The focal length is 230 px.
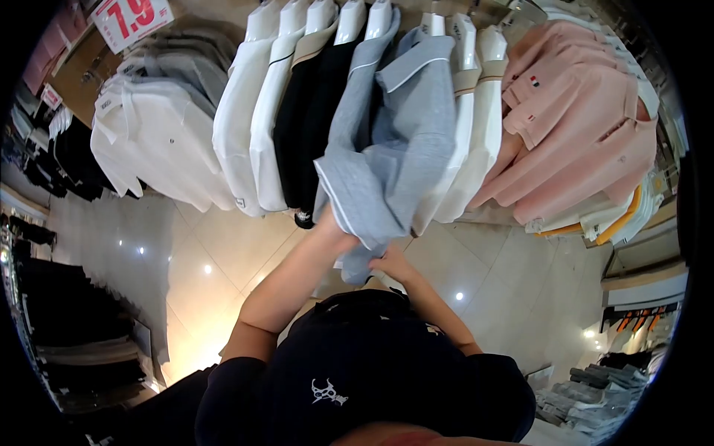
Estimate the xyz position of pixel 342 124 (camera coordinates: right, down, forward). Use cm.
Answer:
(-0.4, -11.6, 29.7)

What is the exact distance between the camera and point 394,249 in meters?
0.417

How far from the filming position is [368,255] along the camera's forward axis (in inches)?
17.43

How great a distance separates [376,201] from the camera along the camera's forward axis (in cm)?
25.1

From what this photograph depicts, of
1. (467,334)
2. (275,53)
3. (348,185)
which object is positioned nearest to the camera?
(348,185)

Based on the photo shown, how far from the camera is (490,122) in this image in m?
0.282

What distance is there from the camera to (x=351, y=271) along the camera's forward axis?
1.632 feet

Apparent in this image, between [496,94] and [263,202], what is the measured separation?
499 mm

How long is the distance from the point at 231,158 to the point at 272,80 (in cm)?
14.8

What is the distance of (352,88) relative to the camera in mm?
283

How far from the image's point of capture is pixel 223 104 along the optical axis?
291 mm

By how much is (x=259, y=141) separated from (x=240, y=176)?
0.106m

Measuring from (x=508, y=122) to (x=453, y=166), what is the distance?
0.188 m

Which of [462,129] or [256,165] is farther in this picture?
[256,165]

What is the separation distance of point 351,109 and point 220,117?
0.205 m

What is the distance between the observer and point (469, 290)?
1.315 m

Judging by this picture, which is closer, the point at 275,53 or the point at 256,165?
the point at 275,53

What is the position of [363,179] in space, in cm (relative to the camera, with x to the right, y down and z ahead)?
(2.0, -3.3, 25.0)

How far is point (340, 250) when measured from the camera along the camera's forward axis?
0.962ft

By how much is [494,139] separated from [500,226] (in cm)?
139.5

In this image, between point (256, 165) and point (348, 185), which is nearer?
point (348, 185)

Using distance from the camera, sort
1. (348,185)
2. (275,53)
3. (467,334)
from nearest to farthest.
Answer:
(348,185), (275,53), (467,334)

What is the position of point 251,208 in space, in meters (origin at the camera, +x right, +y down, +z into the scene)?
(-0.221, -0.002, 0.506)
